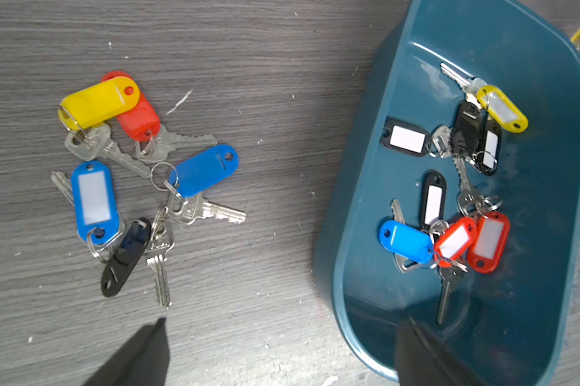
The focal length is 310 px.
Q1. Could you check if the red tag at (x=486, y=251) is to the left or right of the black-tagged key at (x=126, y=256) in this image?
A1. Right

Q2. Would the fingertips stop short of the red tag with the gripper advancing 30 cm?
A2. No

